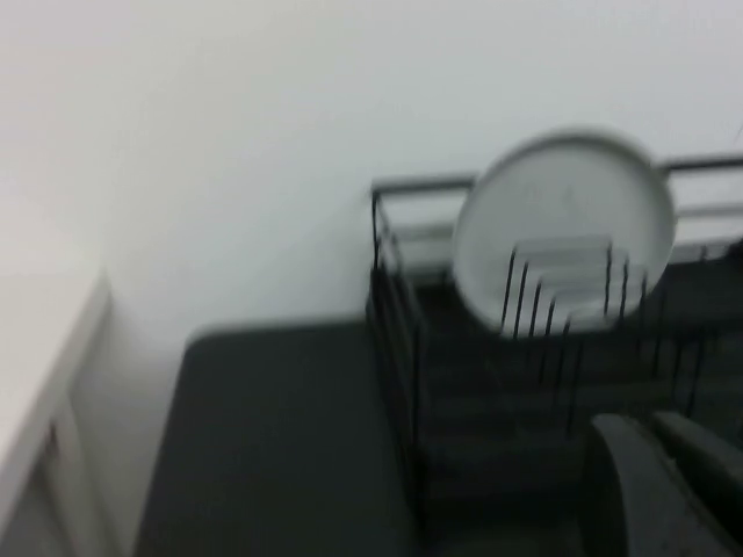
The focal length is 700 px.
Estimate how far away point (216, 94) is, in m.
0.662
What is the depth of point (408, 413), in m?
0.539
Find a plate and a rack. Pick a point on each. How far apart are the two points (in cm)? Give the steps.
Plate: pixel (571, 217), depth ≈ 63.4 cm
Rack: pixel (489, 409), depth ≈ 56.7 cm
Difference across the image ≈ 18.3 cm
Depth difference = 63.4 - 56.7 = 6.7 cm
Straight-line distance = √(difference across the image² + depth difference²) = √(18.3² + 6.7²) = 19.5 cm
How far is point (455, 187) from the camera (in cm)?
71.7
